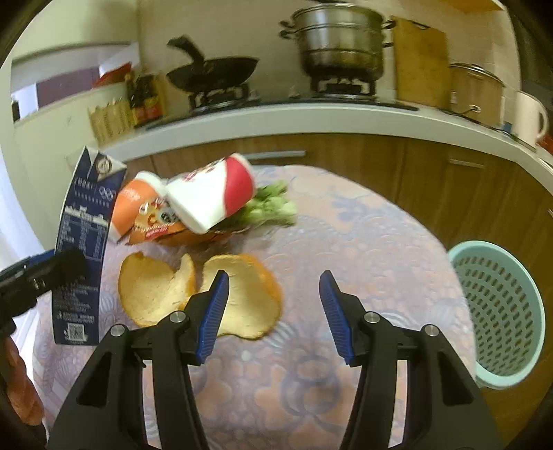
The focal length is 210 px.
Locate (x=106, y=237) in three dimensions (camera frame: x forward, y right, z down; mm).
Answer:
(109, -113, 8)

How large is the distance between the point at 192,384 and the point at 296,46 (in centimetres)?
106.6

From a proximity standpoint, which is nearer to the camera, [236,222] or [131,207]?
[236,222]

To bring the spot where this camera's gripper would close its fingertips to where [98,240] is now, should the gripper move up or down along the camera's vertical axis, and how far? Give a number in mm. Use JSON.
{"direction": "up", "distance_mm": 27}

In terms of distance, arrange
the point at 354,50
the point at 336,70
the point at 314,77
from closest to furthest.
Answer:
the point at 354,50 < the point at 336,70 < the point at 314,77

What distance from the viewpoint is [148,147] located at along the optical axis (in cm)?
41.8

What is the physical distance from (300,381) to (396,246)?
16.9 cm

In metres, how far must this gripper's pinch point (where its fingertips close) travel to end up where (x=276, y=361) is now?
0.066

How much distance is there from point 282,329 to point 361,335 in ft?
0.338

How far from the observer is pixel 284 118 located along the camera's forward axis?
1.207ft

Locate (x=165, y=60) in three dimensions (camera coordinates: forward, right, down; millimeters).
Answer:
(704, -538, -810)

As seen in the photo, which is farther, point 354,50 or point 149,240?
point 354,50

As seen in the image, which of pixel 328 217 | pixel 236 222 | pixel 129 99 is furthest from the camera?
pixel 129 99

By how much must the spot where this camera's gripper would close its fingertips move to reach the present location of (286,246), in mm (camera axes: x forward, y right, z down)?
(100, 11, -14)

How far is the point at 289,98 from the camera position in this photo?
446 mm

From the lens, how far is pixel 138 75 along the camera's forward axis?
0.645 meters

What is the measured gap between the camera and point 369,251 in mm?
209

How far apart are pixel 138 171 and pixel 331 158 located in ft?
1.609

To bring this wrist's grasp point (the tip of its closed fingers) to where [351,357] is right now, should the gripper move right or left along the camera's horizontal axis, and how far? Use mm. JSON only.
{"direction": "right", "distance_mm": 26}

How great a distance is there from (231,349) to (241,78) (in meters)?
0.707

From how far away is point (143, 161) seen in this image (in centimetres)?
45.4

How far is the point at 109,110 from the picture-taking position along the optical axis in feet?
1.733

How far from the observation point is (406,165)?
403mm

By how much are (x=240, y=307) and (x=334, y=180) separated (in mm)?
248

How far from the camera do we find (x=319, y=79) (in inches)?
21.68

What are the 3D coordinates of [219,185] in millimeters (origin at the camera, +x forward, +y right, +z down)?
(174, -47, -34)

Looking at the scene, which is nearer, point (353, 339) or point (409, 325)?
point (353, 339)
